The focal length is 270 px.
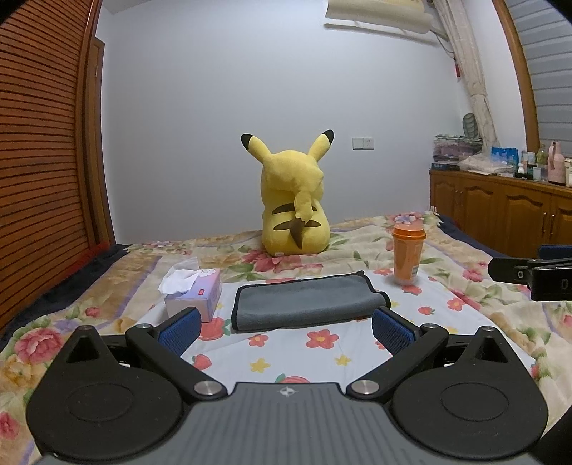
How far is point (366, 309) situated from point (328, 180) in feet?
4.890

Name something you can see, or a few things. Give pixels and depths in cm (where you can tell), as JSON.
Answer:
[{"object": "wooden cabinet", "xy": [501, 211], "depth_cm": 116.5}, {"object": "yellow Pikachu plush", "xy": [295, 200], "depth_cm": 81.7}, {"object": "tissue box", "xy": [197, 292], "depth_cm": 48.6}, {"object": "grey towel", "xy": [304, 300], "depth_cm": 52.7}, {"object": "flowered bedspread", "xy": [322, 358], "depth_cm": 37.3}, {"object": "slatted wardrobe", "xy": [43, 143]}]

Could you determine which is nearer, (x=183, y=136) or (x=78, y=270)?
(x=78, y=270)

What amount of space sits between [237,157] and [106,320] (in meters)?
1.464

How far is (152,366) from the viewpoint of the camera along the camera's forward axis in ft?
0.231

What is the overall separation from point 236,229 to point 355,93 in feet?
4.343

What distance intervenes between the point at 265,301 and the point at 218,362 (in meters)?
0.189

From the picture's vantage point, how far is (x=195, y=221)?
1.813 metres

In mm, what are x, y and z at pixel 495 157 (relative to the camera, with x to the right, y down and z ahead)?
(1411, -621, 1334)

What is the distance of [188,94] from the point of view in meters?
1.539

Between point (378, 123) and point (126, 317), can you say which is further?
point (378, 123)

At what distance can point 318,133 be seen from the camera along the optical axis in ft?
5.674

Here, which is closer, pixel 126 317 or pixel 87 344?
pixel 87 344

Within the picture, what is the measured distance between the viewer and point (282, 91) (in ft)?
5.296

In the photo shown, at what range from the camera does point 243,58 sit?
1508 millimetres

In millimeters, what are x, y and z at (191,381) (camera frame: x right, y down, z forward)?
(-26, 36, 62)

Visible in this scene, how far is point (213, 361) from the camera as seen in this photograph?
372 millimetres

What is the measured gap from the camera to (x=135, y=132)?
156.2 cm
